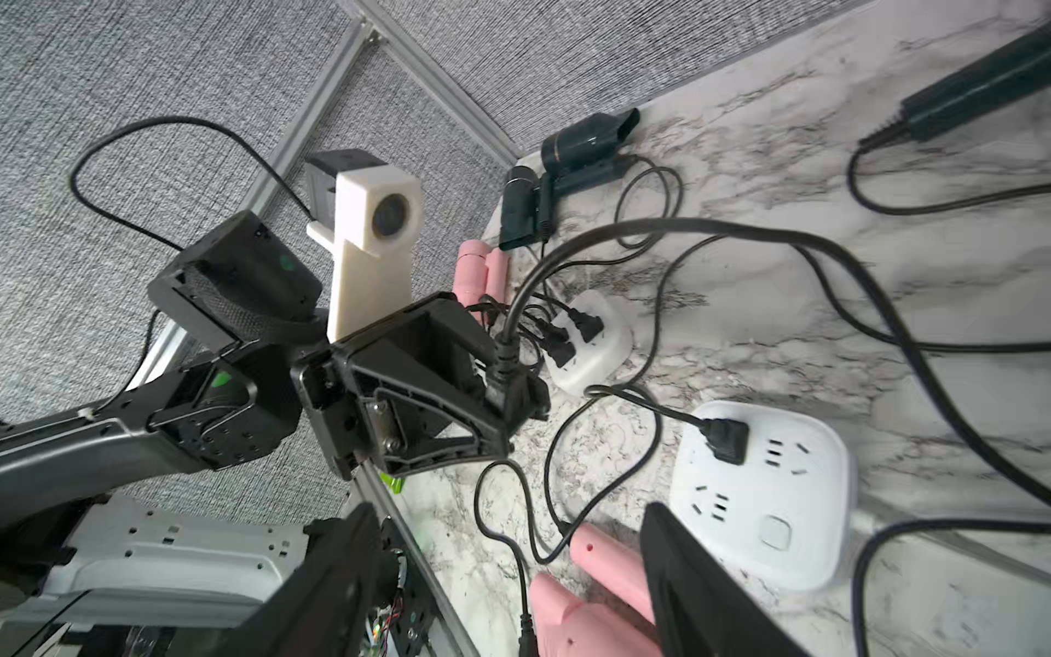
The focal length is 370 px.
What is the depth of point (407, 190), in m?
0.149
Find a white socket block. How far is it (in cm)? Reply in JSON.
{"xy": [764, 512], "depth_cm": 23.1}
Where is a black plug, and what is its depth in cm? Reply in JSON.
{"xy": [724, 432], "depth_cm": 24.6}
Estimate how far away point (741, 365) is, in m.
0.307
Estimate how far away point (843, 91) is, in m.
0.345
